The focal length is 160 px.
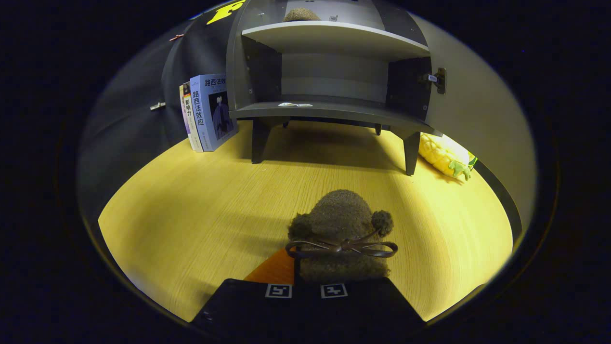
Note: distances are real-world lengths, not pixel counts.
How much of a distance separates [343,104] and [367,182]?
17.3cm

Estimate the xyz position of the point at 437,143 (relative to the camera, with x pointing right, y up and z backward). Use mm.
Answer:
(328, 86, -287)

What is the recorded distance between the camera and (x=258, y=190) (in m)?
0.25

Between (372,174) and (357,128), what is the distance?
32.2cm

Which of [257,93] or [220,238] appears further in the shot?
[257,93]

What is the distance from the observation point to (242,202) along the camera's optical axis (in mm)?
225

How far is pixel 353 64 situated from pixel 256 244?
561 millimetres

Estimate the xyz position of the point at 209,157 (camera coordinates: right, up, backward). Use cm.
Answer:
(-24.1, 4.3, -34.4)

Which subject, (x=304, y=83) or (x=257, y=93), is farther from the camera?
(x=304, y=83)

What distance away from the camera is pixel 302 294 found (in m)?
0.06

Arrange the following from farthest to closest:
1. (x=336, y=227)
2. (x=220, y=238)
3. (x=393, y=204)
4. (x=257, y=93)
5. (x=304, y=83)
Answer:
(x=304, y=83) > (x=257, y=93) > (x=393, y=204) > (x=220, y=238) > (x=336, y=227)

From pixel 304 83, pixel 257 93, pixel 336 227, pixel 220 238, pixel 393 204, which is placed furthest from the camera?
pixel 304 83

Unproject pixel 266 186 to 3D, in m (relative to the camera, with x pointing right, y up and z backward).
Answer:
(-0.065, -0.027, -0.258)

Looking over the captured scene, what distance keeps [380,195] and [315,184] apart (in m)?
0.11

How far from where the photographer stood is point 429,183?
26.8 centimetres

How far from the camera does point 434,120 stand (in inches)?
7.01

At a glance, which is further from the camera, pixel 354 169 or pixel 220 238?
pixel 354 169

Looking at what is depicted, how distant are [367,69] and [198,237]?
613 mm

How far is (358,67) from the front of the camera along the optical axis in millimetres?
365

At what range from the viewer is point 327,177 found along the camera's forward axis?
28.6 centimetres

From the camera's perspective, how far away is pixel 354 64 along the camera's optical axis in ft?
1.19

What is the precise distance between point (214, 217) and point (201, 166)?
0.18 m

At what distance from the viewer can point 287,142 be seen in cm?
40.5
